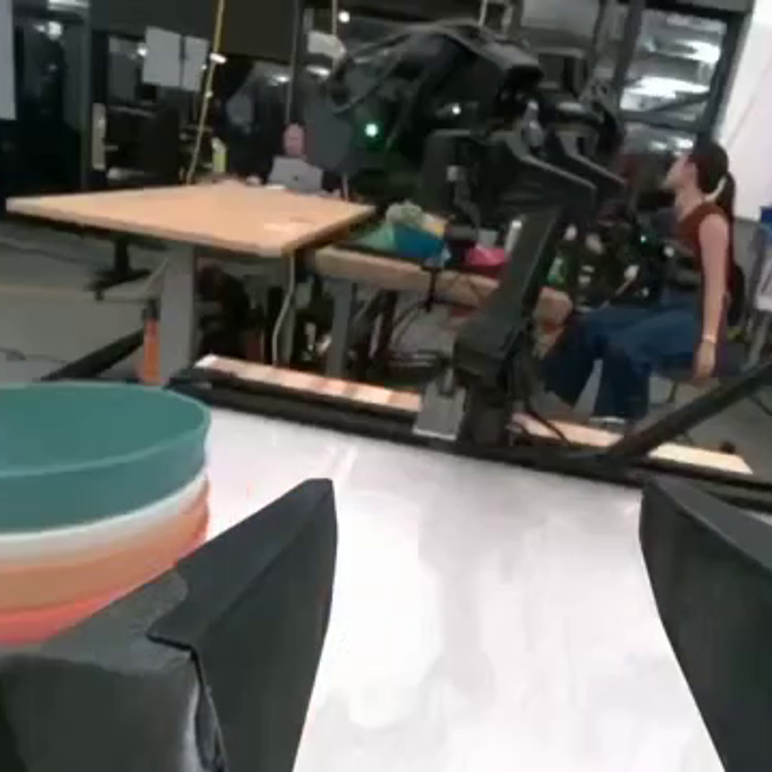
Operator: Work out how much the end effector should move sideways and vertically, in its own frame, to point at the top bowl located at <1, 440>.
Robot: 229 millimeters left; 91 millimeters down
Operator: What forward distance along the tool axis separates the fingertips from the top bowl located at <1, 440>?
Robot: About 229 millimeters
